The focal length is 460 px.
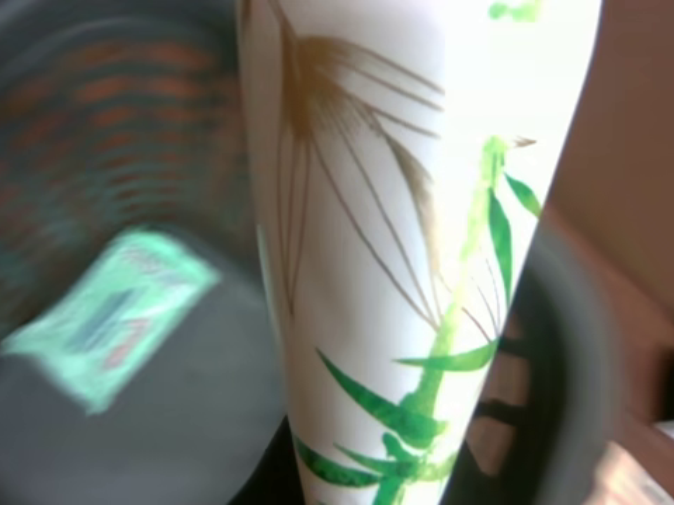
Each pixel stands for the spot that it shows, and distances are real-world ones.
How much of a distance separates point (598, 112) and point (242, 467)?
0.517 m

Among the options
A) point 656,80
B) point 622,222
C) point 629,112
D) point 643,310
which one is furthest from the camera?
point 643,310

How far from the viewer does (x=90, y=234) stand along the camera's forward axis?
0.335 metres

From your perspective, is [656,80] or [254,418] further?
[656,80]

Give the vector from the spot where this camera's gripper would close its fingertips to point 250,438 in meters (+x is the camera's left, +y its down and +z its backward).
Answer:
(0.075, 0.121, -0.286)

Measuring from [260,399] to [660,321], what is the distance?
1.915ft

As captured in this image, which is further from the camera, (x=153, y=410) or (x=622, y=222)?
(x=622, y=222)

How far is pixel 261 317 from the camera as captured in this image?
1.340 feet

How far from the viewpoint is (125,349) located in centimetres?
35.6

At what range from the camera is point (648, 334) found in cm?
61.7

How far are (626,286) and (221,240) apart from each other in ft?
1.849

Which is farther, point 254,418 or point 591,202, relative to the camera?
point 591,202

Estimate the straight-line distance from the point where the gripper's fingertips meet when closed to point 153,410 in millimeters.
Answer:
318

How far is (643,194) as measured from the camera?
0.539 metres

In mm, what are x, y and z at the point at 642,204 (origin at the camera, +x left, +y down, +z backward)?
(-383, -61, -550)

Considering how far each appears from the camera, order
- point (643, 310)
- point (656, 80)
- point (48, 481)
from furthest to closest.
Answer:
point (643, 310) > point (656, 80) > point (48, 481)

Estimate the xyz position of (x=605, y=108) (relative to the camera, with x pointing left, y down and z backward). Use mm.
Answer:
(-301, -161, -494)

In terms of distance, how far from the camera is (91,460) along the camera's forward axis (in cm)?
34.2

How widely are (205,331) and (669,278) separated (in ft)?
2.002

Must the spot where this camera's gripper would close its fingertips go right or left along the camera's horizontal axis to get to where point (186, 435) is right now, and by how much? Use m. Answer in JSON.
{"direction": "left", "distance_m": 0.123}

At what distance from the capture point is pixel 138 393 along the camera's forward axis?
36.1 cm

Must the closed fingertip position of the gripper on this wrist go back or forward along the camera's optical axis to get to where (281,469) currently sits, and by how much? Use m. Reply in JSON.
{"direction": "back", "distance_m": 0.030}

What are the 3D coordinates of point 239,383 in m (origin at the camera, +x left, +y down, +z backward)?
(0.082, 0.111, -0.389)

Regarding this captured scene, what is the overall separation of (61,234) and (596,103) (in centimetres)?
53.1

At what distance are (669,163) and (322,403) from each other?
58.1 centimetres

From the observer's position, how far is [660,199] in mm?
531

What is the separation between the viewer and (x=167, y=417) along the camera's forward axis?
1.196 feet
